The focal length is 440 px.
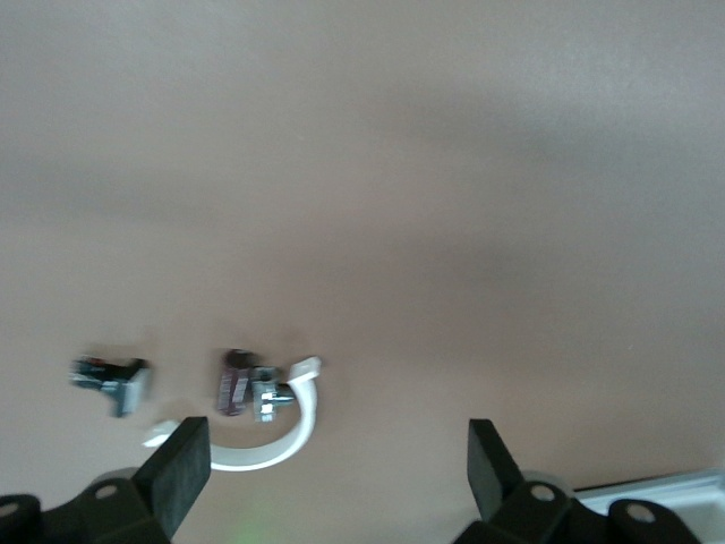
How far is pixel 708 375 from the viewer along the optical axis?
18.78 inches

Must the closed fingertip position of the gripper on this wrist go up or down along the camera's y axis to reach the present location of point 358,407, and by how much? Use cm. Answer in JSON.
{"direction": "down", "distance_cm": 7.7}

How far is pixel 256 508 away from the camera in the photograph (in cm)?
53.0

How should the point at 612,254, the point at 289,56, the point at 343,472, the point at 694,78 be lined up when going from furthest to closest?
the point at 343,472 > the point at 612,254 > the point at 694,78 > the point at 289,56

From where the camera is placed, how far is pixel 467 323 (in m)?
0.426

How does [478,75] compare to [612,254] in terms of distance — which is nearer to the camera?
[478,75]

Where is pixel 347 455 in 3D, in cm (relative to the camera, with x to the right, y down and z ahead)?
(-2.1, 20.3, 49.8)

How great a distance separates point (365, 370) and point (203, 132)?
264 millimetres

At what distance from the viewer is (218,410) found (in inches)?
18.05

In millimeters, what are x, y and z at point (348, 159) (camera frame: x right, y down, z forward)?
(-14, -94, 350)

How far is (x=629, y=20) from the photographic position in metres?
0.316

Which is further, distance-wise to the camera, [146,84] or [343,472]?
[343,472]

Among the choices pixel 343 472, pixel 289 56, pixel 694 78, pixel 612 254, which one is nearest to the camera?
pixel 289 56

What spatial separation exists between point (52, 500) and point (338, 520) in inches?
13.14

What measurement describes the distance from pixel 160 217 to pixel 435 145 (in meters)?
0.233

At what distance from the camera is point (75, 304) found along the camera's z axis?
0.395 metres

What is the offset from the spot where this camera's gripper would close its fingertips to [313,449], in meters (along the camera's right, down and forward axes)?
(-0.049, 0.131, 0.327)

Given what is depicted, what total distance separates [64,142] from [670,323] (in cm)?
57.0

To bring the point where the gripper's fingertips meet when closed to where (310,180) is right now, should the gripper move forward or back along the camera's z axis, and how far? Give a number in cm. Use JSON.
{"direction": "forward", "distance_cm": 19.3}

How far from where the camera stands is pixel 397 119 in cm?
33.9

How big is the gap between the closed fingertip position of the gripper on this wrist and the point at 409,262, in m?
0.247

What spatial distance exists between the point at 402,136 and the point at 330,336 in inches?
7.70

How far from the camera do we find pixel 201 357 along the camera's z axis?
42.8 centimetres

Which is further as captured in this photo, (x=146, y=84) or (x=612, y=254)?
(x=612, y=254)

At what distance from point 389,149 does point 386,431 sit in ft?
0.999

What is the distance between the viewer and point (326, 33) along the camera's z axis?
1.015 feet

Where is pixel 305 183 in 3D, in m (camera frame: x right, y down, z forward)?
(-0.049, -0.076, 0.357)
